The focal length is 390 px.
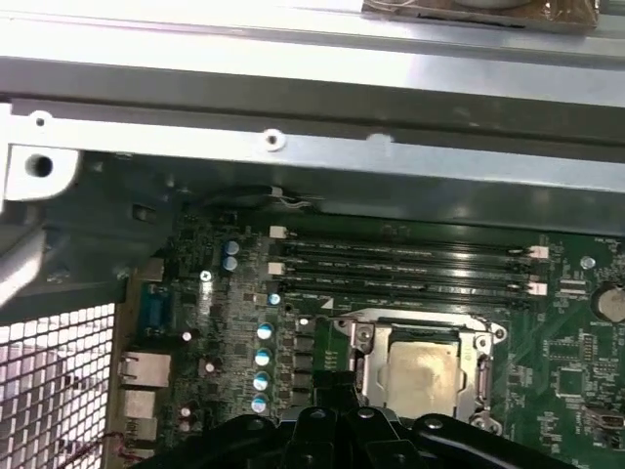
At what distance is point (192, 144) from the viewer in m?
0.083

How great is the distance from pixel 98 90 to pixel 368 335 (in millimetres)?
181

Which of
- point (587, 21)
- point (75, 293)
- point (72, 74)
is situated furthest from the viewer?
point (587, 21)

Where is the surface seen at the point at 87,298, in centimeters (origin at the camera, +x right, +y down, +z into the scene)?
(-9.4, 2.5, 16.3)

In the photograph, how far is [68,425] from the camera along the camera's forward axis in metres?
0.159

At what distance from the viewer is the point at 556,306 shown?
231 millimetres

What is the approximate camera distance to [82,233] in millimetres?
116

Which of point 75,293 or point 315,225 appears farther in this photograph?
point 315,225

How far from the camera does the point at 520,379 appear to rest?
22.8 centimetres

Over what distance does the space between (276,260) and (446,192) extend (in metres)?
0.100

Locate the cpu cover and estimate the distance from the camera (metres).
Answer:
(479, 364), 0.222 metres

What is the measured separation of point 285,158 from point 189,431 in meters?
0.193

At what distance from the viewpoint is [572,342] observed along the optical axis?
0.753ft

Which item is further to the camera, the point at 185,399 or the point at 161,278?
the point at 185,399

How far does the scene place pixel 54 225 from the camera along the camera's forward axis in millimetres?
100

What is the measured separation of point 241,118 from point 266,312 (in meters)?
0.161

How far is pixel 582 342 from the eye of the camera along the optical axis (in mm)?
230

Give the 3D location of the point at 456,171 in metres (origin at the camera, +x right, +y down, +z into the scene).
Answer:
(0.032, -0.015, 0.083)
